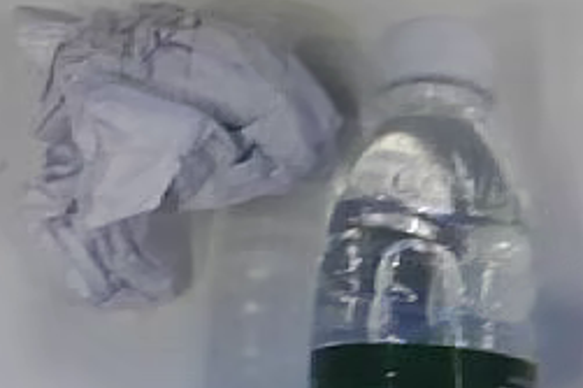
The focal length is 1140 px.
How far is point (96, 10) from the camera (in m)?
0.370
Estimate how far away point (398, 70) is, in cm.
31.0
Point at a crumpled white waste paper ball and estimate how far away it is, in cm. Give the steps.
Position in the image: (156, 135)
Edge pixels: (38, 159), (337, 143)
Apparent span = √((337 - 38)² + (159 - 143)²) = 299 px
Actual span ≈ 8.6 cm
Distance from the camera = focal length × actual span / apparent span = 1140 × 8.6 / 299 = 32.8 cm
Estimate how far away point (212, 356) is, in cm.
34.2
